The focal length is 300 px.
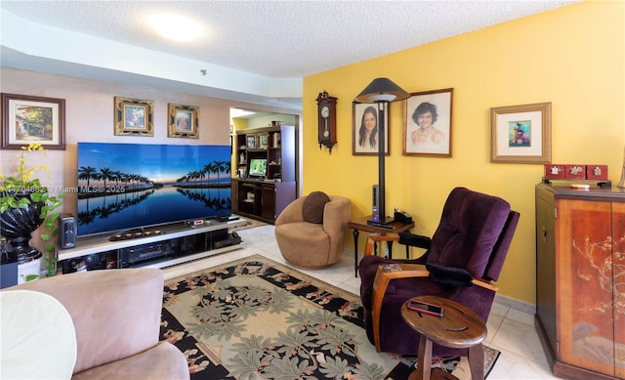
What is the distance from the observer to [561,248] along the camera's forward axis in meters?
1.79

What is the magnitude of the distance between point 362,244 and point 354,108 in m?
1.69

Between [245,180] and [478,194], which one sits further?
[245,180]

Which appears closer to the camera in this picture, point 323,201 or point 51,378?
point 51,378

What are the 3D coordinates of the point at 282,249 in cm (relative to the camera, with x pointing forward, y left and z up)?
(357, 36, -71)

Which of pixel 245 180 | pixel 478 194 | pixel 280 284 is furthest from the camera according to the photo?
pixel 245 180

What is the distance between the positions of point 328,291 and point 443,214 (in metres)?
1.29

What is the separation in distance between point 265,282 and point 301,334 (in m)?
0.99

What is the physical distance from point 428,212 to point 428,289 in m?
1.32

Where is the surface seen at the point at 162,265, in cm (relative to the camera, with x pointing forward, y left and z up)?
(353, 177, -89)

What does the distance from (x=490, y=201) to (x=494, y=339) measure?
105 centimetres

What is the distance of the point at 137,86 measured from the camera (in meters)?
3.83

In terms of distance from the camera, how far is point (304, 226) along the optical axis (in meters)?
3.68

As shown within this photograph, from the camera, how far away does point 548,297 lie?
1.98 metres

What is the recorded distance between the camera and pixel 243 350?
6.65 ft

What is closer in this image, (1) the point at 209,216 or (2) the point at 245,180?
(1) the point at 209,216

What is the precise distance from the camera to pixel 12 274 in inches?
99.3

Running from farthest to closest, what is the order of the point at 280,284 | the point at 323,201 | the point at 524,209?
1. the point at 323,201
2. the point at 280,284
3. the point at 524,209

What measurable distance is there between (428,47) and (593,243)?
2.22 metres

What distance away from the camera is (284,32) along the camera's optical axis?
277cm

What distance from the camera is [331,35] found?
9.30 feet

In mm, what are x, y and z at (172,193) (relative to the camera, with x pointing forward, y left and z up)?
(3814, 1787, -50)

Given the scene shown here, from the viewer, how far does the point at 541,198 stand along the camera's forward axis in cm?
214
